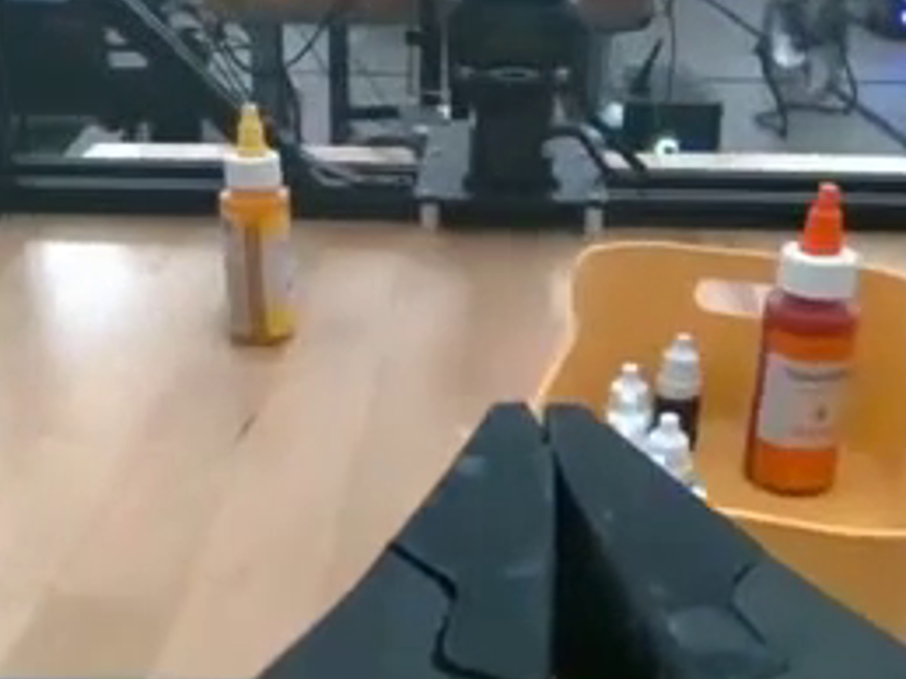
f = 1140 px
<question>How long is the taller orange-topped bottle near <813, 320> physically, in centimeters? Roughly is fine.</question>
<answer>I'd guess 12 centimeters.</answer>
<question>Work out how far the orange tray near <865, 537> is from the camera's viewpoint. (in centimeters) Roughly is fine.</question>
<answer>About 28 centimeters.</answer>
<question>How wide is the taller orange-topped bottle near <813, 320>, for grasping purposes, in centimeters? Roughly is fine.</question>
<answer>About 3 centimeters across.</answer>
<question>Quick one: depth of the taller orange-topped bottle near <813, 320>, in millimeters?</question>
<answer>414 millimeters.</answer>
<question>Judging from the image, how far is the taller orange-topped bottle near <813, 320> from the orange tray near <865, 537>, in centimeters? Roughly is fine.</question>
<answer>They're about 14 centimeters apart.</answer>
